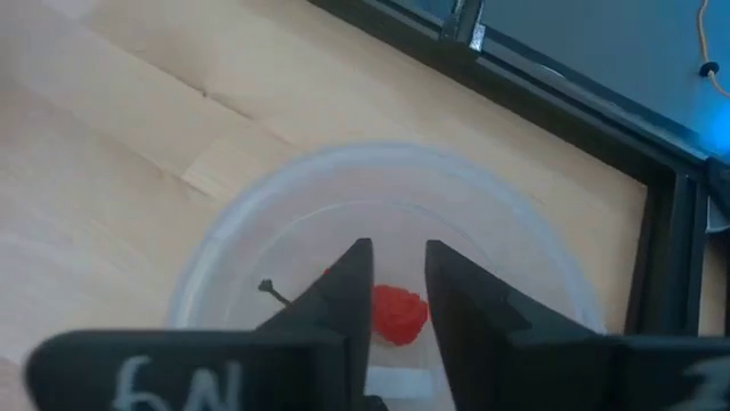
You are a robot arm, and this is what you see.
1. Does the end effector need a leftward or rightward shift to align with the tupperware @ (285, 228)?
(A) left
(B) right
(A) left
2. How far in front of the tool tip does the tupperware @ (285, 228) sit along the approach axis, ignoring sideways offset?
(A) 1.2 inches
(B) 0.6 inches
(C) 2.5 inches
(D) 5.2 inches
(C) 2.5 inches
